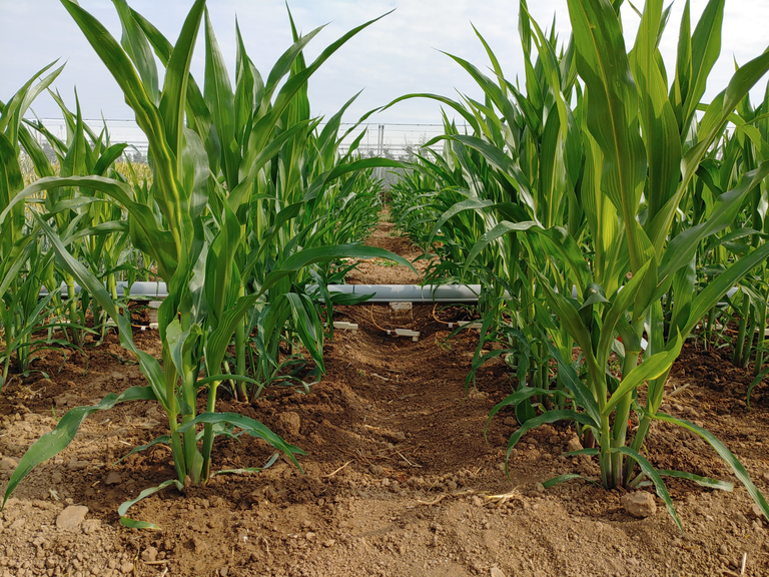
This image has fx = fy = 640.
Need depth of the broad green leaf located at (723, 456) from the camera. Measure in millimeters.
1051 mm.
What's the range from the camera to the green corn leaf located at (111, 311)? Measure in millimeters.
1071 mm.
